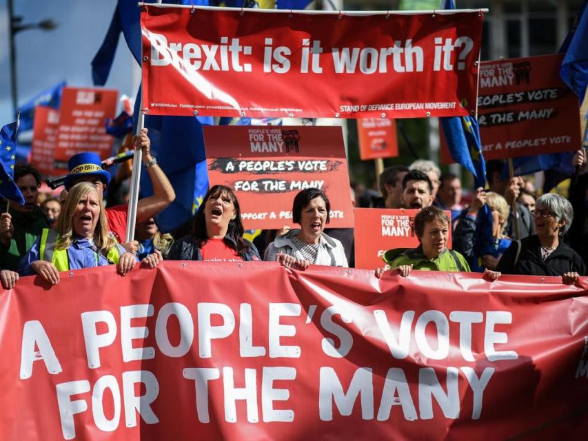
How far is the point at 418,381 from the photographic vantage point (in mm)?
10346

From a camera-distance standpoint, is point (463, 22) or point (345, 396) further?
point (463, 22)

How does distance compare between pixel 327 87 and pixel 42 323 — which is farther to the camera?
pixel 327 87

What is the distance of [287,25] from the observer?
12.3 metres

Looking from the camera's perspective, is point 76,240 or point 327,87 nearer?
point 76,240

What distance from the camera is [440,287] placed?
10.7 meters

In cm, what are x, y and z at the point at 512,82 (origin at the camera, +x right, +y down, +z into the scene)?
(186, -118, 1535)

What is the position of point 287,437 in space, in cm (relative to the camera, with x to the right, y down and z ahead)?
(-4, 120, 998)

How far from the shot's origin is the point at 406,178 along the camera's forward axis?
1399 centimetres

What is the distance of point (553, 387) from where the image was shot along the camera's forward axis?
10630mm

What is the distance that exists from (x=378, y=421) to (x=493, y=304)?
111cm

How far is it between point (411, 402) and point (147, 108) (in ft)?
8.94

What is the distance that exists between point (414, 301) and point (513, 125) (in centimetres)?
504

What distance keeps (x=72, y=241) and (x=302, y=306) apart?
1374mm

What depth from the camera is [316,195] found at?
38.0 ft

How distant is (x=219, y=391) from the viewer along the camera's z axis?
32.6 ft

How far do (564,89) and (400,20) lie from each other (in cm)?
299

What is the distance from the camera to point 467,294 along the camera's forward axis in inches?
422

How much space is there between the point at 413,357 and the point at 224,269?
120 centimetres

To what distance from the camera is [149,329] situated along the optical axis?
9.99m

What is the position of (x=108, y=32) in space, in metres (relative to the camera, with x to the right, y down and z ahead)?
(-1.59, -1.61, 15.49)
